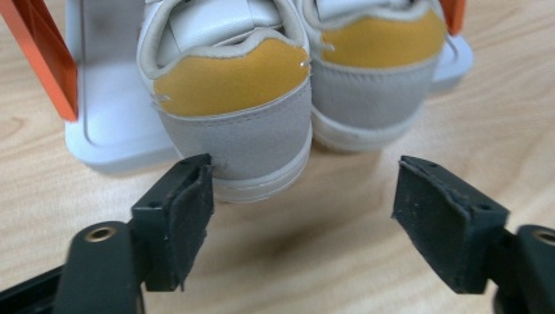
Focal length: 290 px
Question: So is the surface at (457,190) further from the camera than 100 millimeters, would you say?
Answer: No.

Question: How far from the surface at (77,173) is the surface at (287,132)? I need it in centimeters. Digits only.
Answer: 12.7

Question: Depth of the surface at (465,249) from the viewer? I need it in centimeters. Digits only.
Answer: 7.0

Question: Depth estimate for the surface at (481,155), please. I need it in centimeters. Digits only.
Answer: 16.0

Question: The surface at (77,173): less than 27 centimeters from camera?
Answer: Yes.

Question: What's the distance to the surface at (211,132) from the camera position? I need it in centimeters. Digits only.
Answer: 8.0

